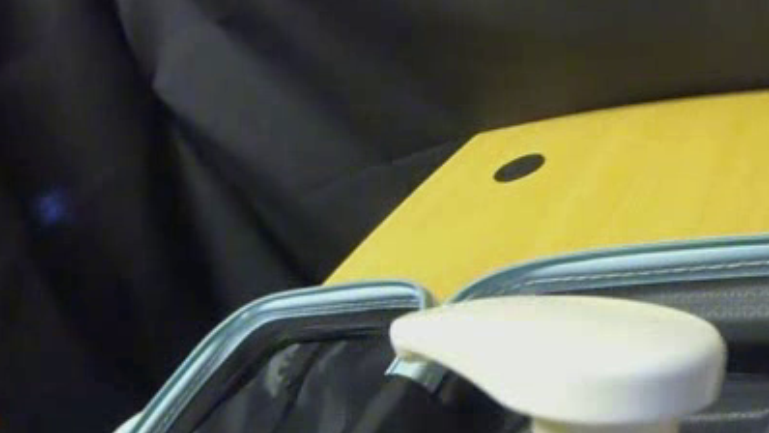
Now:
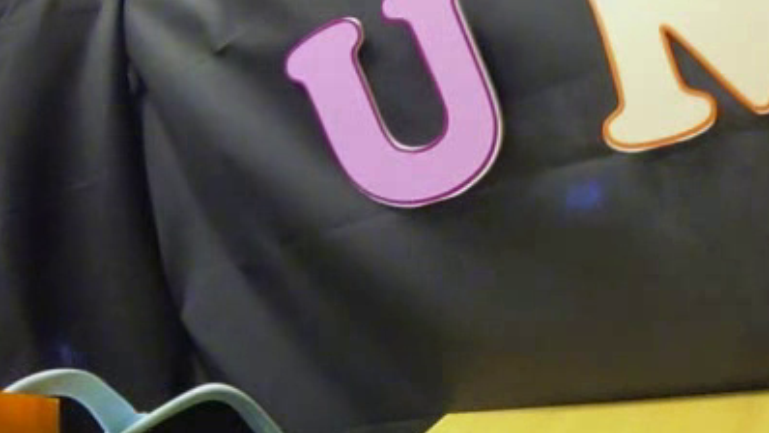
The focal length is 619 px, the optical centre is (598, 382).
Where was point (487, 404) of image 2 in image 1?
[530, 115]
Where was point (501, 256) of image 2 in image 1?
out of view
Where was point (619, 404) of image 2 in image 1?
[698, 103]
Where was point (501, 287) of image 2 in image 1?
out of view
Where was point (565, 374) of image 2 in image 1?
[629, 68]
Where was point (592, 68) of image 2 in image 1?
out of view
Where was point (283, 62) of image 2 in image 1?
out of view
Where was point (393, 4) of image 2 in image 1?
out of view
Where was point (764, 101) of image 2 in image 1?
out of view
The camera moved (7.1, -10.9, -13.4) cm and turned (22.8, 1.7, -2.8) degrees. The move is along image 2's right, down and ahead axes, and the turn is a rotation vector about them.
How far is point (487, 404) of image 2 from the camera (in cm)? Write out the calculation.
Same point in image 1: (530, 115)
Lens distortion: too large to triangulate
Depth ≈ 88.4 cm
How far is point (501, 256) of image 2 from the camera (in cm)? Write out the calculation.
Same point in image 1: out of view, so can't triangulate
Depth ≈ 75.8 cm
